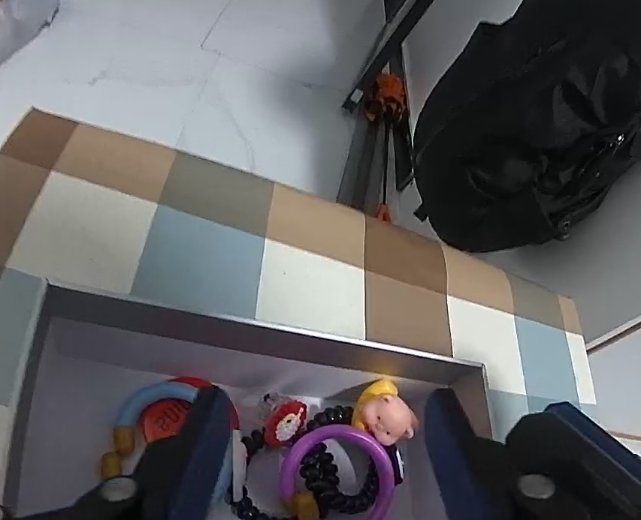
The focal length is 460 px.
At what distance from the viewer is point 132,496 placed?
0.07m

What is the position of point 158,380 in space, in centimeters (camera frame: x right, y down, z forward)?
(-7.0, 5.1, 18.6)

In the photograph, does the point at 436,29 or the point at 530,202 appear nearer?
the point at 530,202

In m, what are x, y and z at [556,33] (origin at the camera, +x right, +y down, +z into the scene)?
(0.251, -0.248, 0.408)

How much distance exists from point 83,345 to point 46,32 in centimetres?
101.3

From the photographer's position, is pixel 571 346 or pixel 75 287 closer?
pixel 75 287

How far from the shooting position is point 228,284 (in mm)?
233

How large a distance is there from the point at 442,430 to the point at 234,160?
32.57 inches

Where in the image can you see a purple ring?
(337, 485)

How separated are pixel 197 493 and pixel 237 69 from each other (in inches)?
42.71

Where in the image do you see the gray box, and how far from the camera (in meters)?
(249, 335), 0.162 meters

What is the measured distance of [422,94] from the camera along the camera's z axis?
107.5 centimetres

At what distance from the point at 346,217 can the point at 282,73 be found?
91.6 centimetres

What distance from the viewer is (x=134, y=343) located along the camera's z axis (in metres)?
0.17

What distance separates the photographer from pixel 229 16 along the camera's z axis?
1.15 metres

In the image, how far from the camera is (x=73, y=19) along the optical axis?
0.88 meters

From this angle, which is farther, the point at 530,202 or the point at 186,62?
the point at 186,62

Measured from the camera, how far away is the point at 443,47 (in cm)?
103.4

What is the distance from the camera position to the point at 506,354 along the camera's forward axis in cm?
29.5
